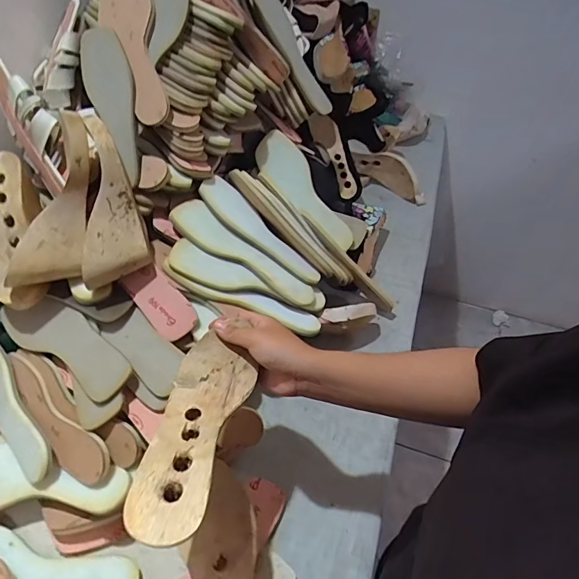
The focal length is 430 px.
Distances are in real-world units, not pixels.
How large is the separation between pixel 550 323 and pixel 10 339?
1.79 meters

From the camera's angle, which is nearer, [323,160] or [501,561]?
[501,561]

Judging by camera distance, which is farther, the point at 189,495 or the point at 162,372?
the point at 162,372

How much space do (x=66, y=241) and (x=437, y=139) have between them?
1.01 metres

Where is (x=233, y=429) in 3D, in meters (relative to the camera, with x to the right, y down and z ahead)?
(-0.072, 0.180, 0.548)

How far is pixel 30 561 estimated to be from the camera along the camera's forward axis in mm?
483

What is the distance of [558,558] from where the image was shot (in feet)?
0.67

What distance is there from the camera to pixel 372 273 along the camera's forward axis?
0.83 metres

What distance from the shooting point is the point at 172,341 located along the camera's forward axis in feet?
1.87

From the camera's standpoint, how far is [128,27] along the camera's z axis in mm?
592

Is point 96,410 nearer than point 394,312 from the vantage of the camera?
Yes

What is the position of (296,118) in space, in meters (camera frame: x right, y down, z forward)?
(0.013, -0.315, 0.785)

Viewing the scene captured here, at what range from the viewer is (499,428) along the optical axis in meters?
0.27

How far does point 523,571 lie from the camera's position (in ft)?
0.69

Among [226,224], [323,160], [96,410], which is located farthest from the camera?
[323,160]

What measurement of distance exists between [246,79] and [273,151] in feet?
0.41

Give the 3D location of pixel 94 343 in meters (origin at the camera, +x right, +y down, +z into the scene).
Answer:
(-0.251, 0.070, 0.549)

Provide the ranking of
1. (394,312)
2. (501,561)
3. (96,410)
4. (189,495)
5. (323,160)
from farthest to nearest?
(323,160) > (394,312) > (96,410) > (189,495) > (501,561)

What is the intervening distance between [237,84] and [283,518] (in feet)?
2.04

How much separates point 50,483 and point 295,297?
0.39 metres

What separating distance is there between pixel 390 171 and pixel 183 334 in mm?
646

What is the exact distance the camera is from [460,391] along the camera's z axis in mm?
404

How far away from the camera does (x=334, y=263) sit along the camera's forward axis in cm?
70.6
